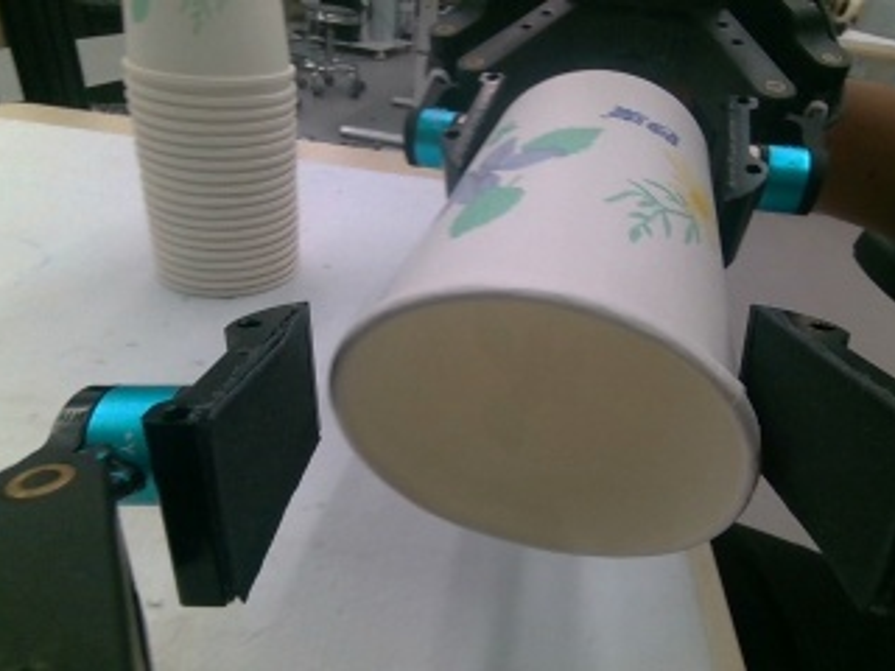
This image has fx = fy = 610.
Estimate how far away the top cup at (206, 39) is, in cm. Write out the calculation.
True size ≈ 6.3 cm
Edge pixels: (127, 39), (286, 39)
Size in the image = 286 - 127 = 159 px
Depth = focal length · true size / size in the image = 610 · 6.3 / 159 = 24.2 cm
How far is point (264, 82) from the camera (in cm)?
26.1
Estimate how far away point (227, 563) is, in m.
0.076
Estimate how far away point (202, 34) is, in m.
0.241
